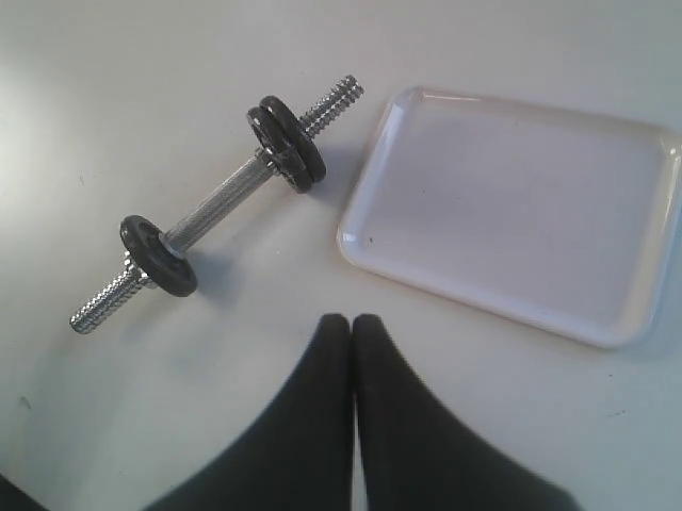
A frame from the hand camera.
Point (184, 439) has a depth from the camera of 49.3 centimetres.
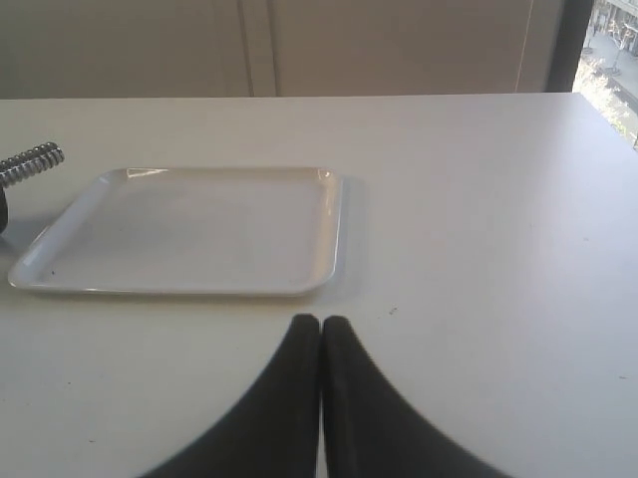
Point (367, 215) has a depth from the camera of 48.0 centimetres.
